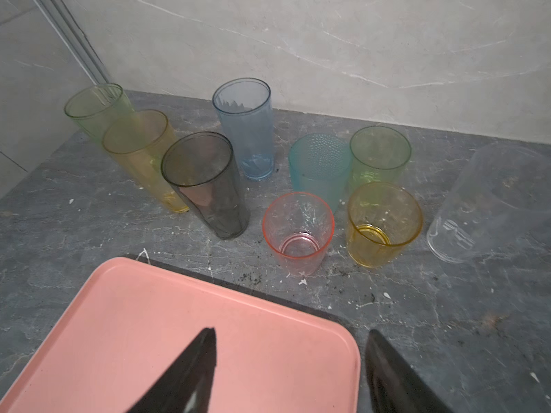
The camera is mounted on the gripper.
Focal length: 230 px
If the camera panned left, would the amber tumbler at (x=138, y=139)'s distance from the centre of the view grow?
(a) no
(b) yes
a
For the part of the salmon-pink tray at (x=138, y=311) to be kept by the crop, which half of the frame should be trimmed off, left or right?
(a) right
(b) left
a
